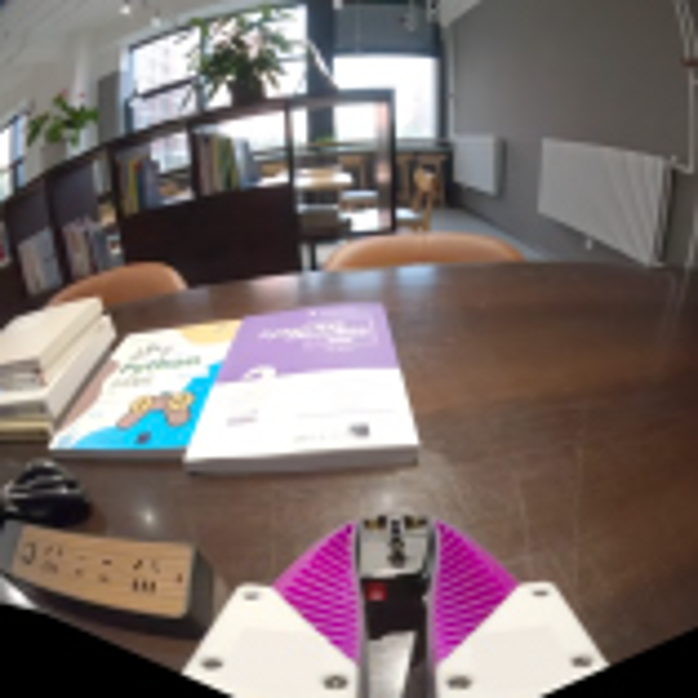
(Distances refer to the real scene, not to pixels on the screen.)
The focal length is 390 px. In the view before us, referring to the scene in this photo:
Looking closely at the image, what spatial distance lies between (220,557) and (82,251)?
182.7 cm

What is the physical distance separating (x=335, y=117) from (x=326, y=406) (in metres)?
5.914

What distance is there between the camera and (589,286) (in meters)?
0.608

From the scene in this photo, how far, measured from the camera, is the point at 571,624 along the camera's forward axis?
64 millimetres

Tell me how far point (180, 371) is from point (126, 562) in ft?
0.851

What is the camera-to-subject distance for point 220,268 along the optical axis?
58.63 inches

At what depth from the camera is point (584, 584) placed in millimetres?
180

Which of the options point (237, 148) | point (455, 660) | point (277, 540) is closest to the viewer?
point (455, 660)

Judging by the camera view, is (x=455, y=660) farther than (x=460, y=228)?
No

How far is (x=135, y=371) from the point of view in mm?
433

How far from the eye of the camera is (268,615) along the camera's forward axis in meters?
0.081

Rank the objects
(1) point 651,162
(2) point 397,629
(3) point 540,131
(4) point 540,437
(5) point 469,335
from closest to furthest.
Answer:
1. (2) point 397,629
2. (4) point 540,437
3. (5) point 469,335
4. (1) point 651,162
5. (3) point 540,131

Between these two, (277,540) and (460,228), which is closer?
(277,540)

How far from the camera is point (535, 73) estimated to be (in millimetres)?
2709

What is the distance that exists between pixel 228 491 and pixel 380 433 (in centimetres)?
13.1

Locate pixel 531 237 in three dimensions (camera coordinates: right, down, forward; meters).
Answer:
(1.820, -1.162, 3.538)

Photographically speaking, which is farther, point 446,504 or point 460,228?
point 460,228

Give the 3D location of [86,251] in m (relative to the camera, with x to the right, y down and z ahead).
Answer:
(-1.254, -0.477, 1.478)

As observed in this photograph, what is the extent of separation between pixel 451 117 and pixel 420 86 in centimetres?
73.7

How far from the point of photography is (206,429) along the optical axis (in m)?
0.327

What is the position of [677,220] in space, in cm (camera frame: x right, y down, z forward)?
(190.7, -81.8, 157.0)

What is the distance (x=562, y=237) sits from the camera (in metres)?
3.002

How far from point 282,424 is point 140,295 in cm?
62.5
